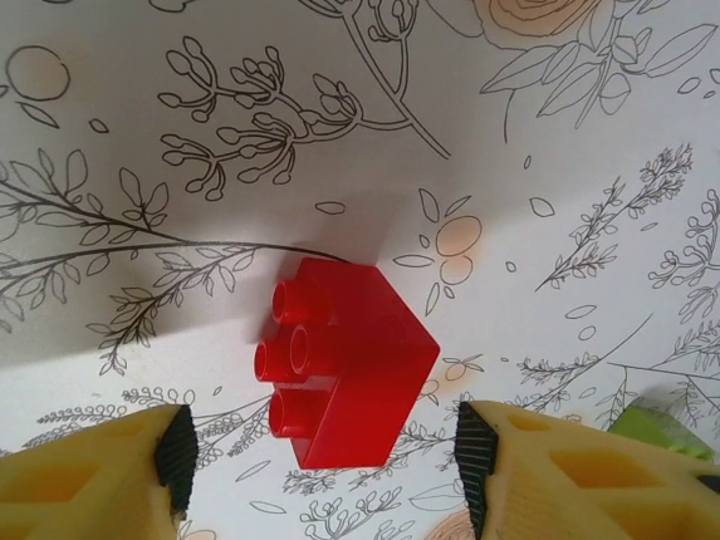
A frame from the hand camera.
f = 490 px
[request] With a depth crop keeping only points farther than some threshold, which of the red lego brick @ [349, 357] or the small green brick @ [654, 427] could be kept while the other is removed?
[reply] the small green brick
[request] With 12 o'clock as straight ahead, which is closer to the direction of the small green brick @ [654, 427] for a viewer at the camera looking where it looks: 9 o'clock or 3 o'clock?
[reply] 3 o'clock
[request] Towing the red lego brick @ [349, 357] and the small green brick @ [654, 427] away from the lens together, is the small green brick @ [654, 427] the trailing one?
[reply] no
[request] If the small green brick @ [654, 427] were pushed directly away from the red lego brick @ [349, 357], would it move to the left or right in the image?
[reply] right
